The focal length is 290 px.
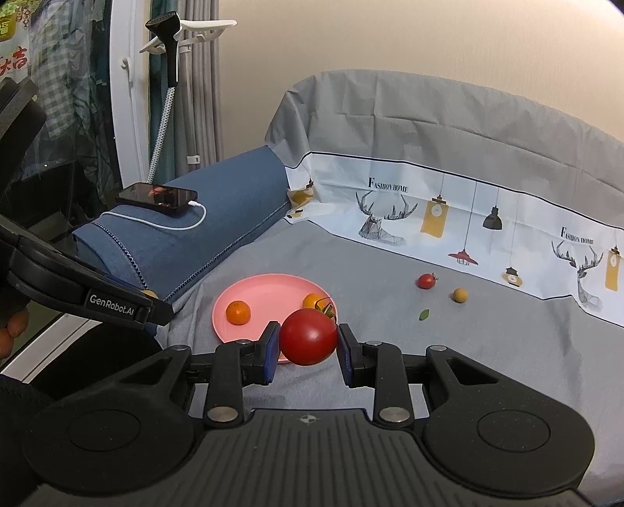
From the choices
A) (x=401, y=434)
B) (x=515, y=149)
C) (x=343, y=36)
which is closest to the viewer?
(x=401, y=434)

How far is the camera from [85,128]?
1181 millimetres

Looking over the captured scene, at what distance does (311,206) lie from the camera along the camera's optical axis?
842mm

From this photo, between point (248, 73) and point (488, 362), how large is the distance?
3.972 ft

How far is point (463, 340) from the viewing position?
437 mm

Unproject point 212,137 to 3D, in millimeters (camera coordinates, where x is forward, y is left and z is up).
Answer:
(1101, 410, 524)

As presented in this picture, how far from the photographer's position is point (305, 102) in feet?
2.580

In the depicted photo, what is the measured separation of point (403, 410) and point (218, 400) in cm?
4.4

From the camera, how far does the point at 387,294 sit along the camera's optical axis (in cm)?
54.5

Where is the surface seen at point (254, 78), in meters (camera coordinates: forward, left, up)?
(0.973, 0.219, 0.725)

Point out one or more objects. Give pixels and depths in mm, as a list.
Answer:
- red tomato [309, 342]: 129 mm

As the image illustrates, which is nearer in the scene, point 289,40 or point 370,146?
point 370,146

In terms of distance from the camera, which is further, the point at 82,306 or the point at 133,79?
the point at 133,79

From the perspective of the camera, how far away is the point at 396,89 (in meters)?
0.690

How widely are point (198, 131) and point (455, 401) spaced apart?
47.20 inches

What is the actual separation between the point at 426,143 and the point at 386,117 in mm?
130

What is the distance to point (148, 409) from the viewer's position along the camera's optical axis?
0.177ft

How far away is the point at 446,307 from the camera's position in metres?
0.512
